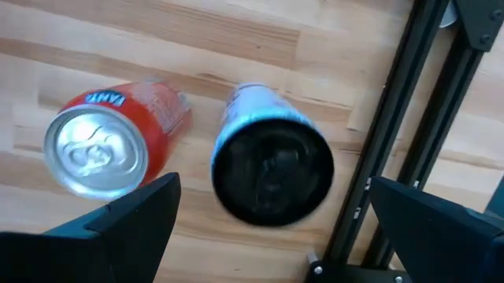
Moving the center of a region of interest from the tall can at (272, 171) over to the red canned beverage at (116, 128), is the horizontal move to the right or left?
A. left B. right
=> A
Suppose a light puff of air blows the red canned beverage at (116, 128) slightly toward the camera's left. Do the red canned beverage at (116, 128) and the tall can at (272, 171) end up further apart or closer together?
A. further apart B. closer together
=> A
Cropping away the lower part of the picture bit by bit, which of the tall can at (272, 171) or the red canned beverage at (116, 128) is the last to remain?
A. the red canned beverage B. the tall can
=> A
If the image were displayed upside down on a monitor, which of the red canned beverage at (116, 128) or the tall can at (272, 171) would a viewer see further up the screen?
A. the tall can B. the red canned beverage
=> A
